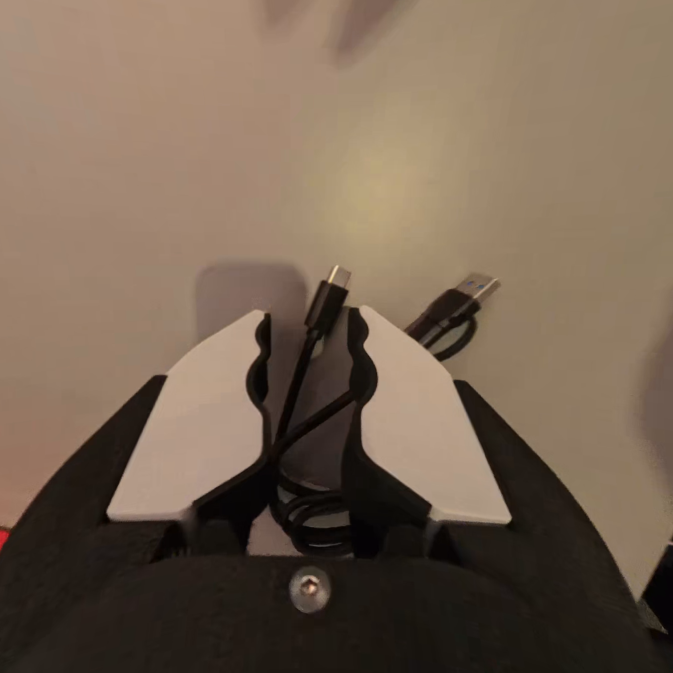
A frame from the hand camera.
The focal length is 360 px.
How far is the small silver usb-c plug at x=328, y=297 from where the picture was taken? 5.8 inches
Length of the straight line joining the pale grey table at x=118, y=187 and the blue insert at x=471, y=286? 5.9 inches
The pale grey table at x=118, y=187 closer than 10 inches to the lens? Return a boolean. True
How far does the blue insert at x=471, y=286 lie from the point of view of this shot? 6.0 inches
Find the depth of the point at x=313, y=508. 6.4 inches
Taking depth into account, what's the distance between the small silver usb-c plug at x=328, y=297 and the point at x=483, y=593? 4.4 inches
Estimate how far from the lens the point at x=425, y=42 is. 5.3 inches
